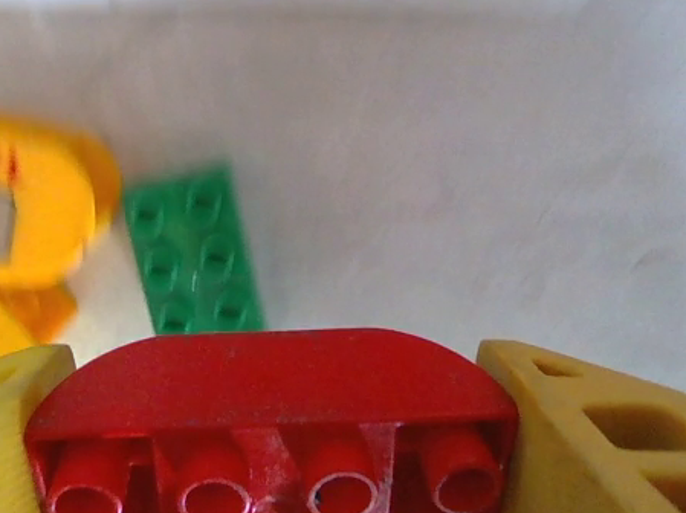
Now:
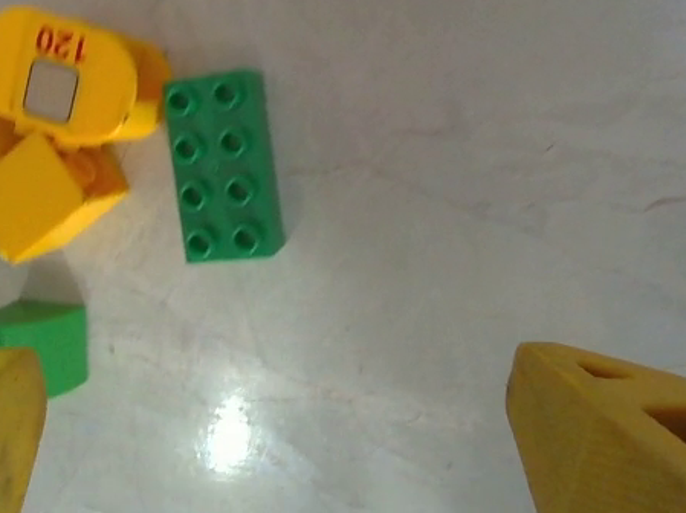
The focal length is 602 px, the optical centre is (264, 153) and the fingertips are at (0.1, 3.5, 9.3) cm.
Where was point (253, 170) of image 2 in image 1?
[242, 280]
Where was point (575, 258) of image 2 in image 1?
[571, 322]
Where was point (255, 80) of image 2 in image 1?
[229, 173]
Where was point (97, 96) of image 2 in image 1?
[42, 222]
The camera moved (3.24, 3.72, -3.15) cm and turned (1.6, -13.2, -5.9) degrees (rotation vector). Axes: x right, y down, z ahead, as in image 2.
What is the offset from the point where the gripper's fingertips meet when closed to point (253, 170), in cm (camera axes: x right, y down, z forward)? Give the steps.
In image 1: (242, 280)
Lens distortion: small
Corrected for the turn = (242, 280) rotated by (-1.6, 13.2, 5.9) degrees = (368, 304)
Disparity in y = 304 − 170 = 134 px
Pixels from centre = 304 − 153 = 151 px
Depth = (focal length × move down − pixels from centre × move ahead) ÷ disparity = (602 × 3.72 − 151 × (-3.15)) ÷ 134 = (2239.44 − (-475.65)) ÷ 134 = 2715.09 ÷ 134 = 20.3 cm
Right of the camera = (x − centre x) × depth ÷ focal length = (253 − 264) × 20.3 ÷ 602 = -0.4 cm
Down from the camera = (y − centre y) × depth ÷ focal length = (170 − 153) × 20.3 ÷ 602 = 0.6 cm
Offset = (right, down, depth) − fingertips = (-0.4, 0.6, 20.3) − (0.1, 3.5, 9.3) = (-0.5, -2.9, 11.0) cm
Between the fingers? no
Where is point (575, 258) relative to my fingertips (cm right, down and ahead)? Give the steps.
In image 1: (571, 322)
Lens distortion: small
Corrected for the turn = (571, 322) rotated by (-1.6, 13.2, 5.9) degrees = (752, 414)
Disparity in x = 752 − 575 = 177 px
Pixels from centre = 752 − 264 = 488 px
Depth = (focal length × move right − pixels from centre × move ahead) ÷ disparity = (602 × 3.24 − 488 × (-3.15)) ÷ 177 = (1950.48 − (-1537.2)) ÷ 177 = 3487.68 ÷ 177 = 19.7 cm
Right of the camera = (x − centre x) × depth ÷ focal length = (575 − 264) × 19.7 ÷ 602 = 10.2 cm
Down from the camera = (y − centre y) × depth ÷ focal length = (258 − 153) × 19.7 ÷ 602 = 3.4 cm
Offset = (right, down, depth) − fingertips = (10.2, 3.4, 19.7) − (0.1, 3.5, 9.3) = (10.1, -0.1, 10.4) cm
Between the fingers? no
